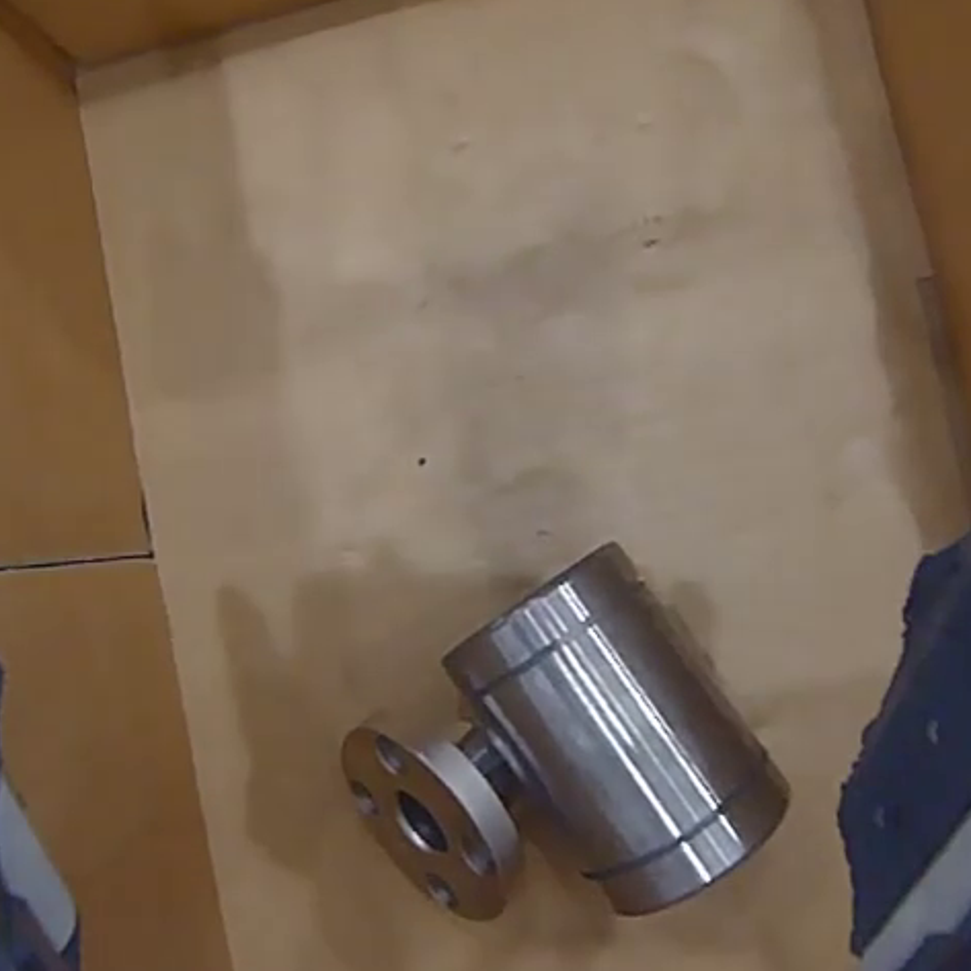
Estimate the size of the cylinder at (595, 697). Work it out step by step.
Actual span ≈ 7.2 cm
Edge pixels: (525, 597), (721, 876)
Span in the image = √((721 - 525)² + (876 - 597)²) = 341 px
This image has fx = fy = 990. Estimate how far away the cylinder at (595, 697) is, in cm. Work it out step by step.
Depth = focal length · actual span / span in the image = 990 · 7.2 / 341 = 20.9 cm
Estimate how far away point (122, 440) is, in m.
0.27
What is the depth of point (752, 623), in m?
0.25
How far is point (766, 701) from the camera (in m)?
0.25
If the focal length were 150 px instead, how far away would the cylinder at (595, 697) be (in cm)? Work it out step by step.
Depth = focal length · actual span / span in the image = 150 · 7.2 / 341 = 3.2 cm
